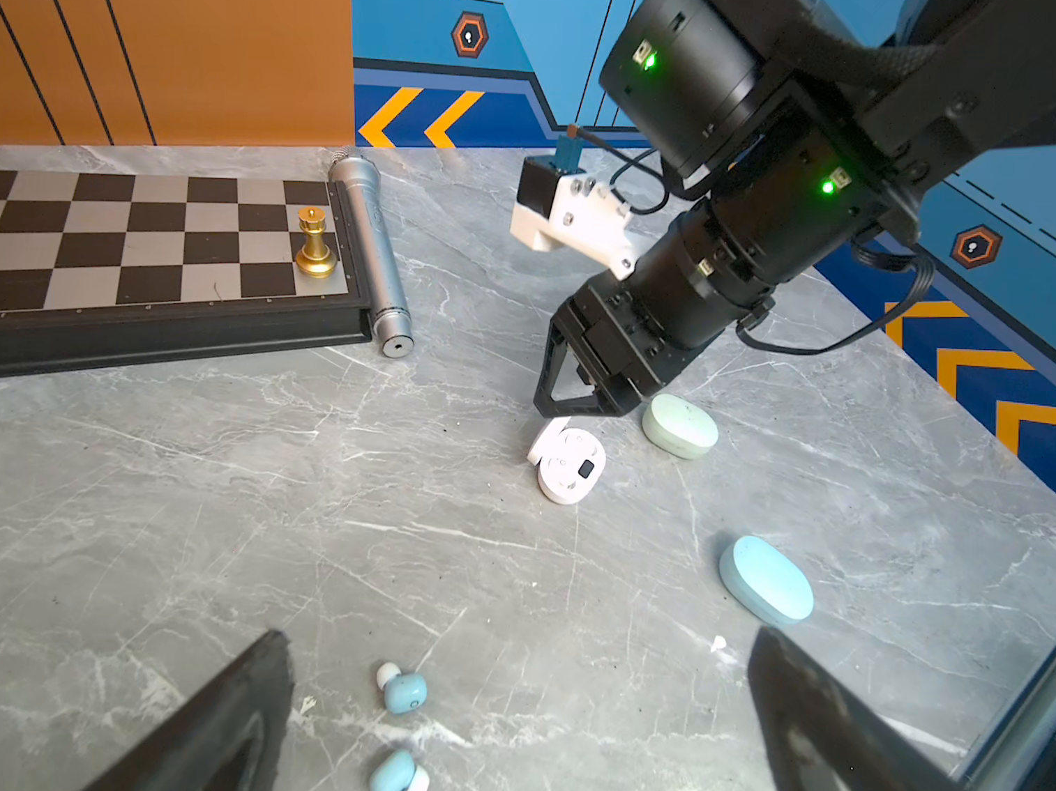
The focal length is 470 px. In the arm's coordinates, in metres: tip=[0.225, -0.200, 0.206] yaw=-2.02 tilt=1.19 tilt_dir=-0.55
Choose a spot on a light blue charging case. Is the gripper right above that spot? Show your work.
Light blue charging case: at (768, 583)
Spot straight below the gripper: (416, 756)
Error right in the image ≈ 0.219 m
Error up in the image ≈ 0.089 m
Image right, in the arm's axes = (cos(yaw), sin(yaw)) = (cos(-2.02), sin(-2.02)) = (-0.434, -0.901)
Image up, in the arm's axes = (-sin(yaw), cos(yaw)) = (0.901, -0.434)
Move = error right × image right + error up × image up = 0.219 × (-0.434, -0.901) + 0.089 × (0.901, -0.434) = (-0.015, -0.236) m
Target = tip + move = (0.225, -0.200) + (-0.015, -0.236) = (0.210, -0.436) m
Distance to move = √((-0.015)² + (-0.236)²) = 0.236 m
Lined up (within 0.02 m)? 0.236 ≥ 0.02, so no
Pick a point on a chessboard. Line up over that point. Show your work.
Chessboard: at (29, 270)
Spot straight below the gripper: (416, 756)
Error right in the image ≈ -0.283 m
Error up in the image ≈ 0.231 m
Image right, in the arm's axes = (cos(yaw), sin(yaw)) = (cos(-2.02), sin(-2.02)) = (-0.434, -0.901)
Image up, in the arm's axes = (-sin(yaw), cos(yaw)) = (0.901, -0.434)
Move = error right × image right + error up × image up = -0.283 × (-0.434, -0.901) + 0.231 × (0.901, -0.434) = (0.331, 0.155) m
Target = tip + move = (0.225, -0.200) + (0.331, 0.155) = (0.556, -0.045) m
Distance to move = √(0.331² + 0.155²) = 0.365 m
Already lined up (within 0.02 m)? 0.365 ≥ 0.02, so no
